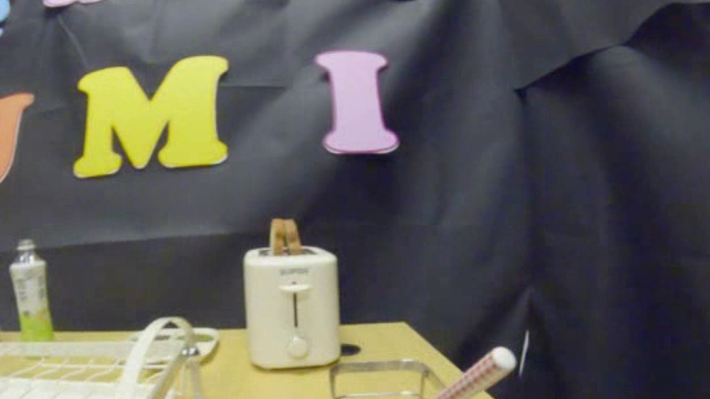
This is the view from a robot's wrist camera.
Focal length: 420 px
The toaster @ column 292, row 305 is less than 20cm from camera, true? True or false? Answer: false
